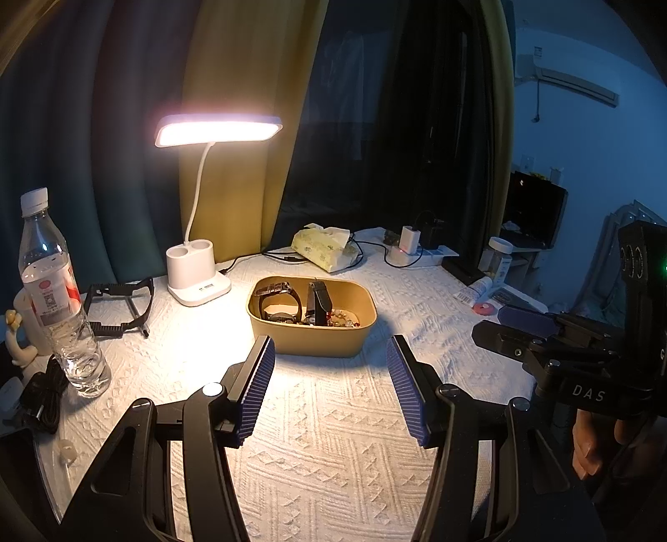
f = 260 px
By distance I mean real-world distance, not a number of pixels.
point [300, 329] → point [429, 478] length	8.5 inches
point [300, 329] range from camera	11.2 inches
point [155, 276] vs point [441, 402] nearer camera	point [441, 402]
farther object (point [397, 461] | point [419, 392])	point [397, 461]
nearer of point [449, 214] and point [429, 478]	point [429, 478]
point [449, 214]–point [419, 392] distance	45.6 inches
